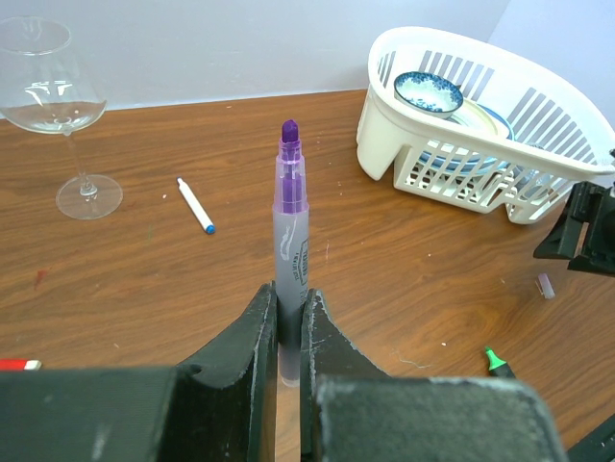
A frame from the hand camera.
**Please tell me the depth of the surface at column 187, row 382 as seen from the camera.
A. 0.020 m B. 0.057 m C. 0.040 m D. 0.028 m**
C

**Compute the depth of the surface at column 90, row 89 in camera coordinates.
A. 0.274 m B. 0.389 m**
B

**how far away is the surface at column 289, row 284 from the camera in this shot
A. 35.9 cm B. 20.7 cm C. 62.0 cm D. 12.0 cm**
D

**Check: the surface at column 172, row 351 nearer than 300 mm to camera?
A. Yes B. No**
B

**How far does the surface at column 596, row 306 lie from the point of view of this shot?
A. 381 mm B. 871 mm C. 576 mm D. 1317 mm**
C

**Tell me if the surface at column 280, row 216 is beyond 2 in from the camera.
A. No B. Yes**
B

